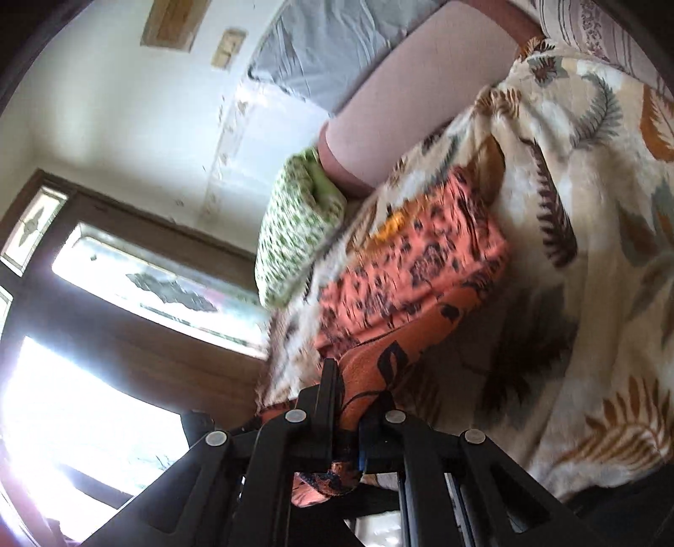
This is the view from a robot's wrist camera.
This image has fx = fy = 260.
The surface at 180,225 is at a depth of 127.7cm.
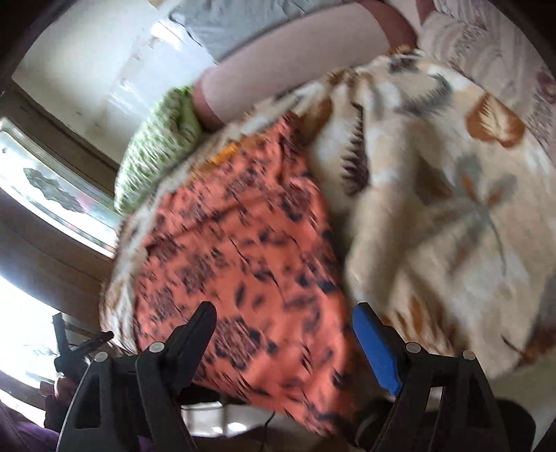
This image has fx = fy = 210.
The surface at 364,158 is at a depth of 26.3cm.
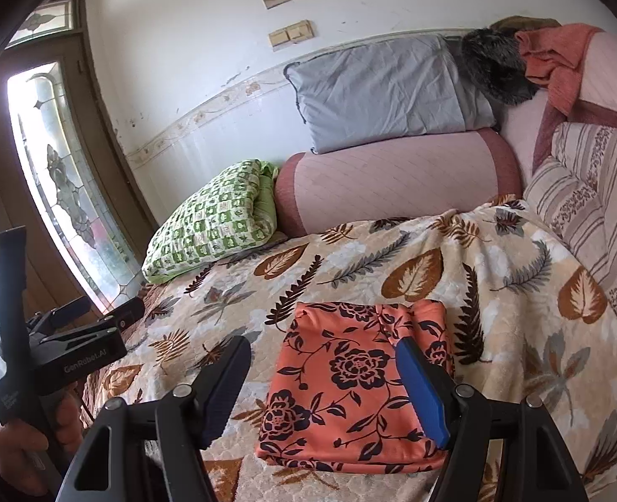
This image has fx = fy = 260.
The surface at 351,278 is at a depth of 54.8cm.
